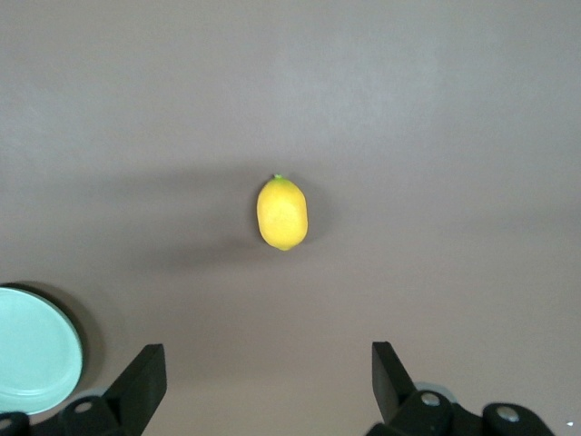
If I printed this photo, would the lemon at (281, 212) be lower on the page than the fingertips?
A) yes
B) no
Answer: B)
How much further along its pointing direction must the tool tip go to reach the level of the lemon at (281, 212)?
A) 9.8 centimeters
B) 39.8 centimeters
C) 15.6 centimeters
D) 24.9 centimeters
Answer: D)
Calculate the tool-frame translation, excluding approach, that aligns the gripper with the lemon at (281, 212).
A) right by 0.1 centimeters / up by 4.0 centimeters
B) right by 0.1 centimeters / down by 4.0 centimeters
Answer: A)
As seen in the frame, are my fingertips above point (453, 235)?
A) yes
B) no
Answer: B)
